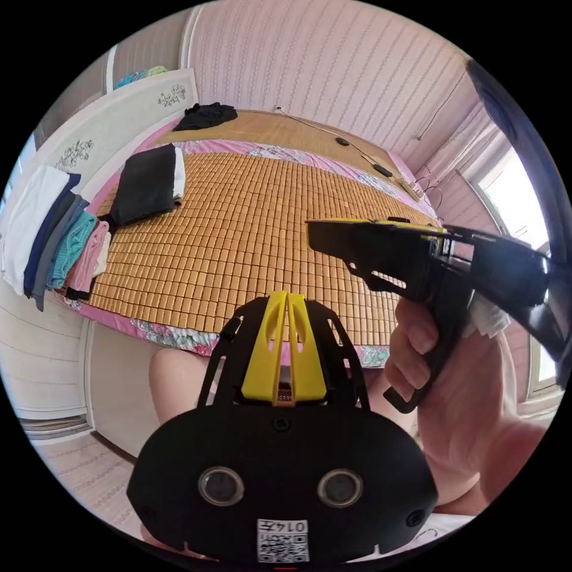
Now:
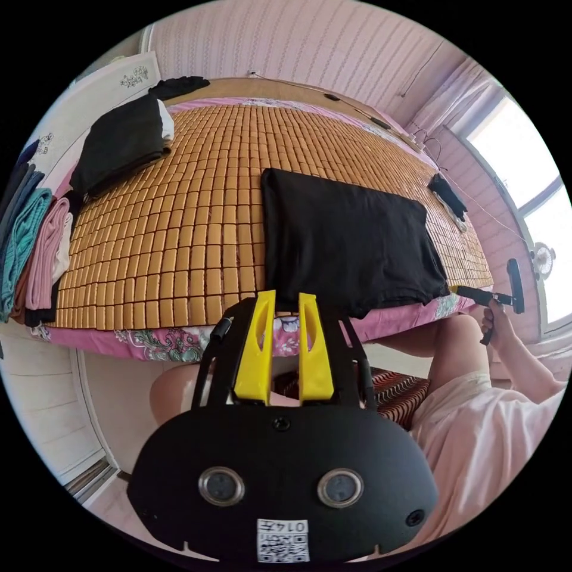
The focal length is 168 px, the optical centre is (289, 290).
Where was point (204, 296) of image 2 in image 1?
[181, 312]
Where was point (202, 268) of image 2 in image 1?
[183, 296]
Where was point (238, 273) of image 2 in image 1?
[200, 303]
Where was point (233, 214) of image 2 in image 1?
[207, 266]
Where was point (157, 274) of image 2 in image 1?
[160, 294]
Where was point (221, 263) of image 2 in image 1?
[193, 296]
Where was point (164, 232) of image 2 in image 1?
[167, 269]
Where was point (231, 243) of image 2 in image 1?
[201, 285]
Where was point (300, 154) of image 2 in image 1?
[270, 217]
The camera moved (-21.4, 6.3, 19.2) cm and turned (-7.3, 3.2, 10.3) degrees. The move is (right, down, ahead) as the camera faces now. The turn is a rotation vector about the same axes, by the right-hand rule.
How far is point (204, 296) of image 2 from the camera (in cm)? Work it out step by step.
In image 1: (181, 312)
Lens distortion: too large to triangulate
Depth by eye ≈ 26.2 cm
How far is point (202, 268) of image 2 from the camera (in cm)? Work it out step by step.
In image 1: (183, 296)
Lens distortion: too large to triangulate
Depth by eye ≈ 27.2 cm
